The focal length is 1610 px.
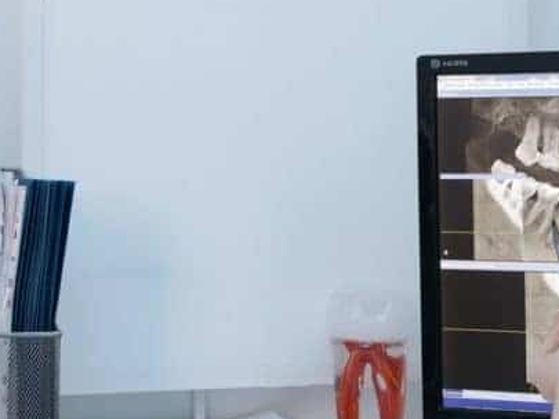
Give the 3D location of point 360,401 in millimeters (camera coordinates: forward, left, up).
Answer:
(1906, -97, -228)

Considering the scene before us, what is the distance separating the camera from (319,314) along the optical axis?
2.04m

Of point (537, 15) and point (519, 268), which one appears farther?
point (537, 15)

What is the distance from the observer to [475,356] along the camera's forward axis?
69.7 inches

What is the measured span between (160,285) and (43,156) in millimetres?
217

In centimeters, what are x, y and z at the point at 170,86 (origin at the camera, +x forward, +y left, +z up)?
(197, 13, 15)

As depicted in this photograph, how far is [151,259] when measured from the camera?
1967 mm

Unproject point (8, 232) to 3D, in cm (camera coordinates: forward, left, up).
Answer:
(169, 28, -2)

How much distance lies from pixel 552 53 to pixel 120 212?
1.82ft

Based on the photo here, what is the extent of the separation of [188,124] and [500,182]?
1.38 feet

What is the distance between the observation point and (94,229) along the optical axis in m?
1.94

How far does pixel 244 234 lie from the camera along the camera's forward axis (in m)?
2.01

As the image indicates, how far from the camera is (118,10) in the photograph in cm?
195

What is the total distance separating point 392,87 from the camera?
2.08 m

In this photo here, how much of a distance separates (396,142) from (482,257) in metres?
0.35

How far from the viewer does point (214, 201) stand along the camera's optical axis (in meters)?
1.99

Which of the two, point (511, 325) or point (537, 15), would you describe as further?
point (537, 15)

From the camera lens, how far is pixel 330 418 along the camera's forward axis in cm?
208

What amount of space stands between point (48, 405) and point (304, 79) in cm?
58

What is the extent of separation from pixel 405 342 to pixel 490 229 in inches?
9.7
